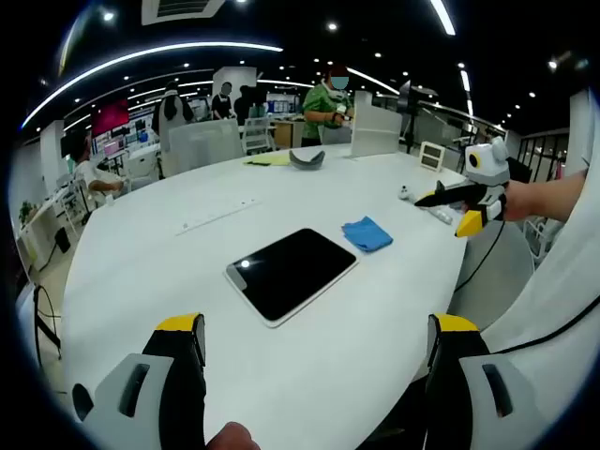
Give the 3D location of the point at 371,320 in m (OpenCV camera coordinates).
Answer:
(0.100, 0.148, 0.293)

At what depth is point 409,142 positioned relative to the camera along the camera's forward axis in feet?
6.658

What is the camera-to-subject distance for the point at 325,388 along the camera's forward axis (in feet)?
0.653

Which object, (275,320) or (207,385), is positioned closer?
(207,385)

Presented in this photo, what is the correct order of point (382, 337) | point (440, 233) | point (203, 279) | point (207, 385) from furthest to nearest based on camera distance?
1. point (440, 233)
2. point (203, 279)
3. point (382, 337)
4. point (207, 385)

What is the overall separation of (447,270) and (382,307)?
222mm

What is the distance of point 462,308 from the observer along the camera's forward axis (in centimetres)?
30.6

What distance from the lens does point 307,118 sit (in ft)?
4.850

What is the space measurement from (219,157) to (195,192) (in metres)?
0.491

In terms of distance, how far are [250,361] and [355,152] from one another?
48.64 inches

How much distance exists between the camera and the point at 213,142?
99.2 cm

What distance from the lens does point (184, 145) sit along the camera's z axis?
2.856 ft

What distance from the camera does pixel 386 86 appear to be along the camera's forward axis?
4832mm

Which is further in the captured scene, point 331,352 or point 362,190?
point 362,190

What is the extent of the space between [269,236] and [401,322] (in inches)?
13.42

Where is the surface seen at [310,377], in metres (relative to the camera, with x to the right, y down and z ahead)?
(-0.001, 0.196, 0.212)

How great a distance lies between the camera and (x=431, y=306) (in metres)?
0.311

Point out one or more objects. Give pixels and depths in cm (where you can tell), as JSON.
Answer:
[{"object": "big white table", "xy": [281, 366], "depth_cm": 22.3}, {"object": "yellow sheet", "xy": [269, 160], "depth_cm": 101.7}, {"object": "mirror", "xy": [292, 274]}, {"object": "blue cloth", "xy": [367, 233], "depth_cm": 48.0}]
